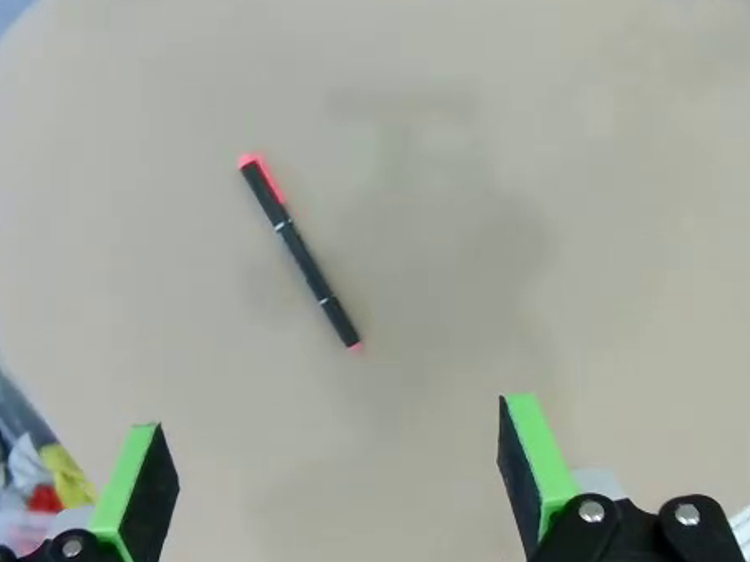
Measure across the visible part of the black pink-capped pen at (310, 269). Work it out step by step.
Real size ≈ 13.7 cm
Opposite edges: (245, 154), (356, 348)
Size in the image = √((356 - 245)² + (348 - 154)²) = 224 px
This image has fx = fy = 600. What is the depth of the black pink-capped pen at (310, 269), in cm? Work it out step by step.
Distance from the camera = focal length · real size / size in the image = 600 · 13.7 / 224 = 36.7 cm
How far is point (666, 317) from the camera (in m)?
0.33
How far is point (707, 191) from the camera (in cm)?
31.5
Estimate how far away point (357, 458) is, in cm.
38.3
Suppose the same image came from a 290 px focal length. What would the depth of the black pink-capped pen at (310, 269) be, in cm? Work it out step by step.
Distance from the camera = focal length · real size / size in the image = 290 · 13.7 / 224 = 17.7 cm
